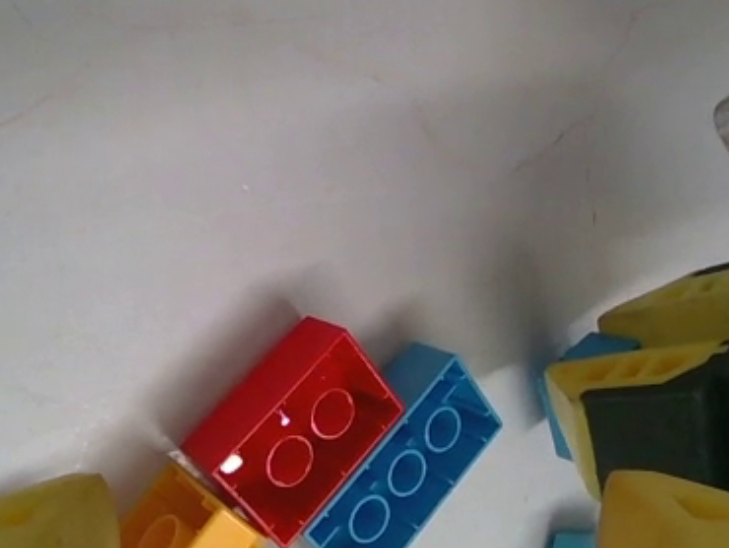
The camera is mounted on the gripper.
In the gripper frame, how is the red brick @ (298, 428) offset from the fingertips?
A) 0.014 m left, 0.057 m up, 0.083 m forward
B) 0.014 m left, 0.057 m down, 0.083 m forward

B)

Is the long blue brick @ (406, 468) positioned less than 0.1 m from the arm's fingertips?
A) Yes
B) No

B)

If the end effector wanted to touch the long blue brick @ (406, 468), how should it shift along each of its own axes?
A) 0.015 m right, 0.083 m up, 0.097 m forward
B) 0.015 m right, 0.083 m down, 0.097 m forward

B)

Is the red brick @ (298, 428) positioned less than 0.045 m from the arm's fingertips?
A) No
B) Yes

A)

